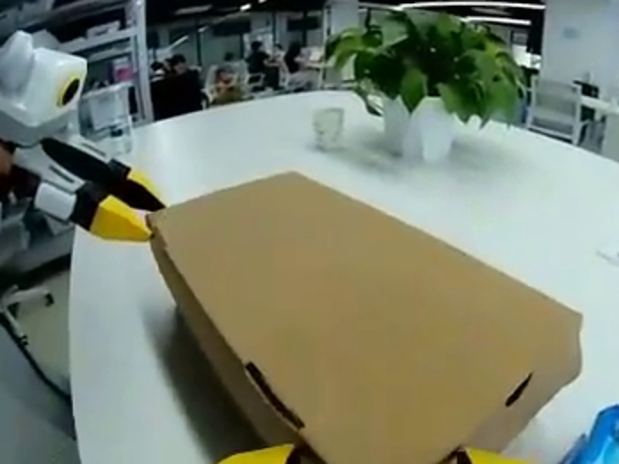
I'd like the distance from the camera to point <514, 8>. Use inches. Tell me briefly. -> Point <514, 8> lies at roughly 186.7 inches from the camera.
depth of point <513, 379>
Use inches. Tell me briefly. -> The estimated depth of point <513, 379> from the camera is 4.6 inches.
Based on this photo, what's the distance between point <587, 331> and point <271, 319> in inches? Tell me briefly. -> The actual distance between point <587, 331> and point <271, 319> is close to 11.3 inches.
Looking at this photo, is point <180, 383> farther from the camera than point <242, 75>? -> No.
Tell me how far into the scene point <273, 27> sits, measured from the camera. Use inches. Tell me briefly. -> Point <273, 27> has a depth from the camera of 241.0 inches.
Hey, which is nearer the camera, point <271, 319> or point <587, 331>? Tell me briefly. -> Looking at point <271, 319> and point <587, 331>, what sits nearer the lens is point <271, 319>.
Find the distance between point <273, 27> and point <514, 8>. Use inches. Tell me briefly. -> Point <273, 27> and point <514, 8> are 163.8 inches apart.
